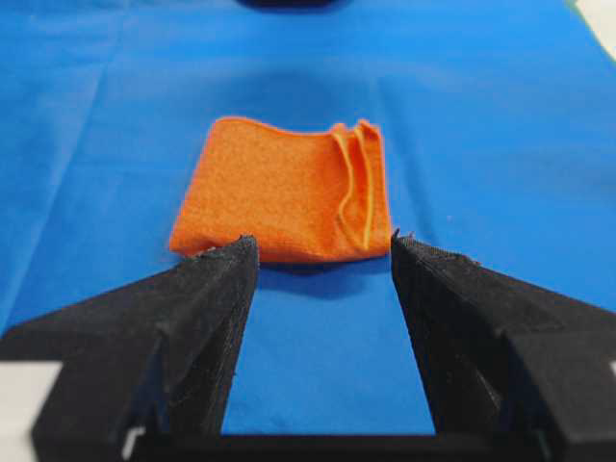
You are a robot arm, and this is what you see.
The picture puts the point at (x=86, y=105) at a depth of 0.559 meters.
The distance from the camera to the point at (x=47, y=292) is 0.401 meters.
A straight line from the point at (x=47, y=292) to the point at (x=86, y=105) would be 0.223 meters long.
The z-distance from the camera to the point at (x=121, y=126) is 0.535 meters.
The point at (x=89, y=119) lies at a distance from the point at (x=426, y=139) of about 0.295 meters.
